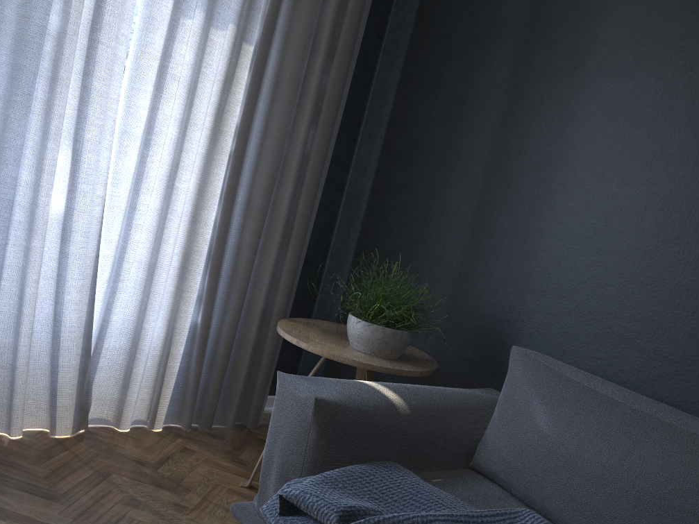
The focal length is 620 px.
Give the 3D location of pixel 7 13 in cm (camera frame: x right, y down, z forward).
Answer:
(-107, -78, 194)

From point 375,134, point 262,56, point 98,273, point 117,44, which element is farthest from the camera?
point 375,134

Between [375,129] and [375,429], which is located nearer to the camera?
[375,429]

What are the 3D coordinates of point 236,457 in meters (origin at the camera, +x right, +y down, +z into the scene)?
(-0.45, 0.78, 2.44)

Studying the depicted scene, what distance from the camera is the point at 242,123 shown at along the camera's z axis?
244cm

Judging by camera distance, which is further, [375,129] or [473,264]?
[375,129]

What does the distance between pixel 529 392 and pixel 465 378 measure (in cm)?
65

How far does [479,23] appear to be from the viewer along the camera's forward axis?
99.5 inches

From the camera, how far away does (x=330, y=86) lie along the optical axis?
2639 mm

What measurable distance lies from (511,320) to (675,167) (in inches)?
28.3

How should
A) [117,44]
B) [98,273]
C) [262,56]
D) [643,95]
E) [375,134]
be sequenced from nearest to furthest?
1. [643,95]
2. [117,44]
3. [98,273]
4. [262,56]
5. [375,134]

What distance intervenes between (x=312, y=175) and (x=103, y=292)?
98 cm

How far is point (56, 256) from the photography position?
2.16 metres

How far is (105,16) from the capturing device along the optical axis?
2.06m

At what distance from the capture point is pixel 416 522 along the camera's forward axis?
4.06ft

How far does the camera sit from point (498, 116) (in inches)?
93.2

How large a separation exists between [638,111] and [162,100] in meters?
1.61

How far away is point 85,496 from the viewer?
1.89 meters

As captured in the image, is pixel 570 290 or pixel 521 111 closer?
pixel 570 290

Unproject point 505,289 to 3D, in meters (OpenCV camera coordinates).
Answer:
(0.56, 0.10, 2.21)

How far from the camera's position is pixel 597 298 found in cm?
193

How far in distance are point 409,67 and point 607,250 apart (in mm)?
1346

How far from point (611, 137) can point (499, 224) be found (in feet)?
1.61
